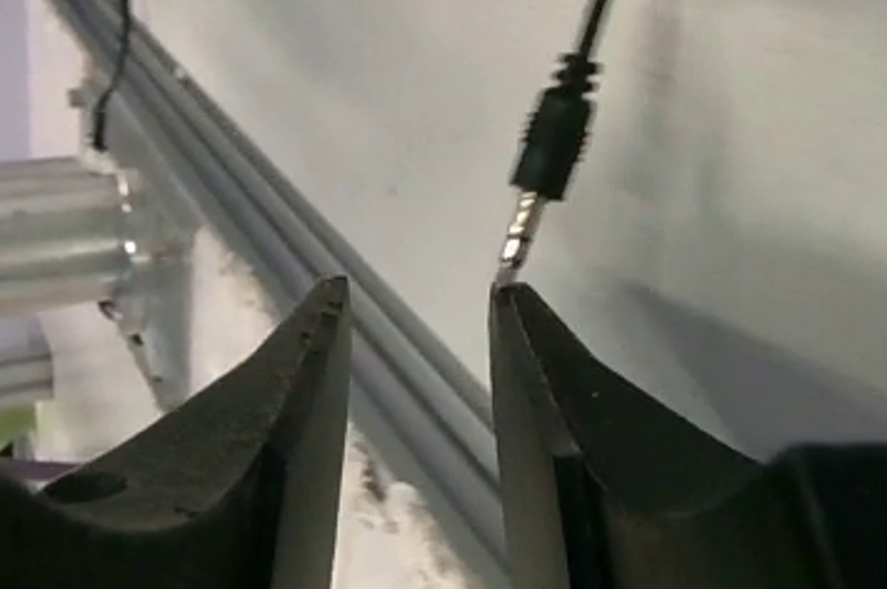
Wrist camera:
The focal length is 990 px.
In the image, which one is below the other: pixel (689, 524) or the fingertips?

pixel (689, 524)

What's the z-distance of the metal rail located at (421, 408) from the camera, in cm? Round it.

~22 centimetres

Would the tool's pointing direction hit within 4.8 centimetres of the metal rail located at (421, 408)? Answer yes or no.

no

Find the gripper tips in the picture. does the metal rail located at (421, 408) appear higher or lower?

lower

